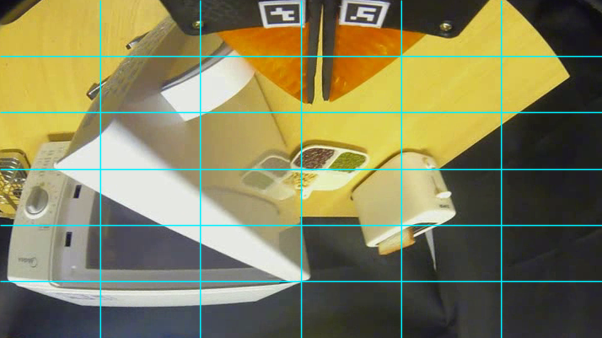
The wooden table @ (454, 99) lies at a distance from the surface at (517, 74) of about 0.142 metres.
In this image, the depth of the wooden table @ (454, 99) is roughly 0.400 metres.
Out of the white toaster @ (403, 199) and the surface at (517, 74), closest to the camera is the surface at (517, 74).
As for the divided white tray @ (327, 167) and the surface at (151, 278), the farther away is the divided white tray @ (327, 167).
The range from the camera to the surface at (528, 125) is 0.643 metres.
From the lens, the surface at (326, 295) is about 0.680 metres away.
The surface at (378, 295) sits 0.730 metres from the camera.
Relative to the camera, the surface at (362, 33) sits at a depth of 0.088 metres.
